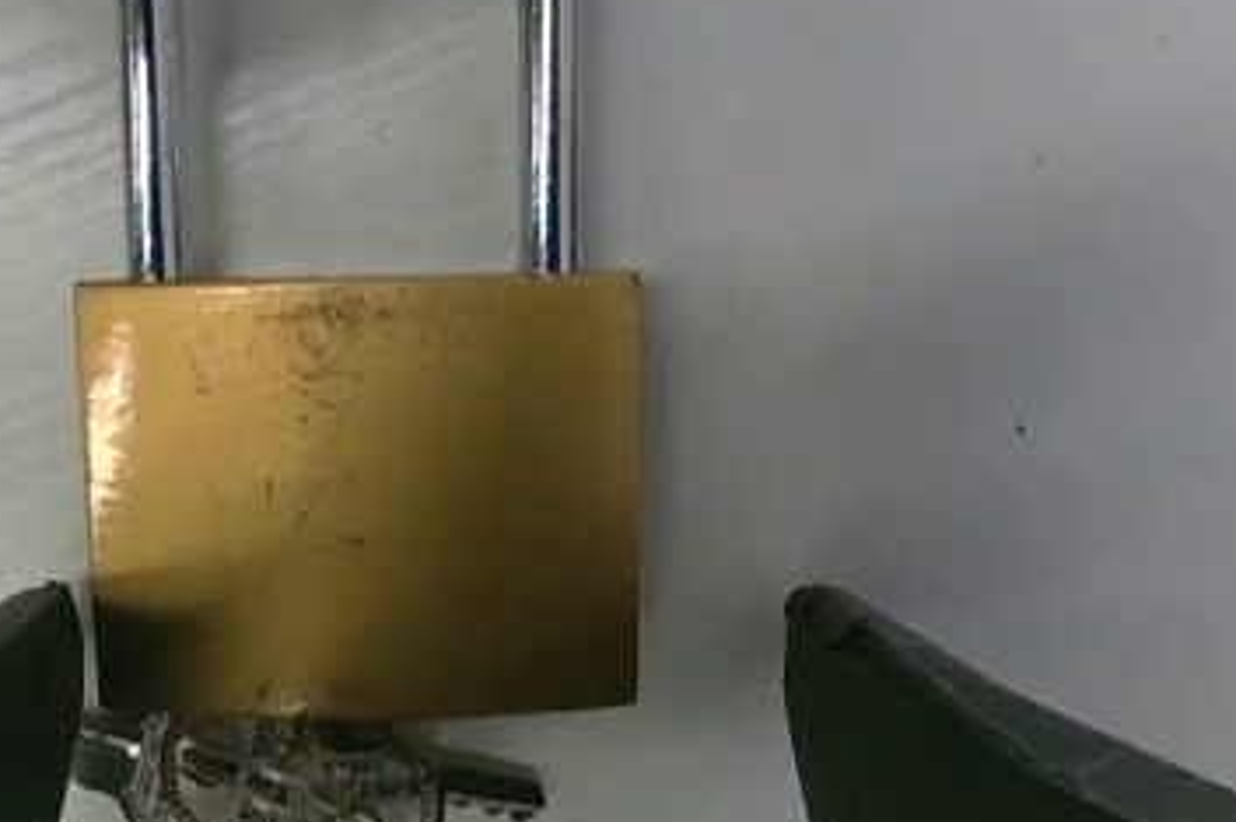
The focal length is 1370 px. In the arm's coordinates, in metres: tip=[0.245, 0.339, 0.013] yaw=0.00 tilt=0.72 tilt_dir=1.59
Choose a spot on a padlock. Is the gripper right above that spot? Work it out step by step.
Padlock: at (365, 487)
Where the gripper would land: (431, 613)
Offset right in the picture: about -0.007 m
Offset up in the picture: about 0.016 m
Picture right, in the arm's axes = (cos(yaw), sin(yaw)) = (cos(0.00), sin(0.00)) = (1.000, 0.000)
Picture up, in the arm's axes = (-sin(yaw), cos(yaw)) = (0.000, 1.000)
Move = offset right * picture right + offset up * picture up = -0.007 * (1.000, 0.000) + 0.016 * (0.000, 1.000) = (-0.007, 0.016) m
Goal = tip + move = (0.245, 0.339) + (-0.007, 0.016) = (0.238, 0.355) m
Length of the move = sqrt((-0.007)^2 + 0.016^2) = 0.017 m
Lined up (within 0.02 m)? 0.017 < 0.02, so yes
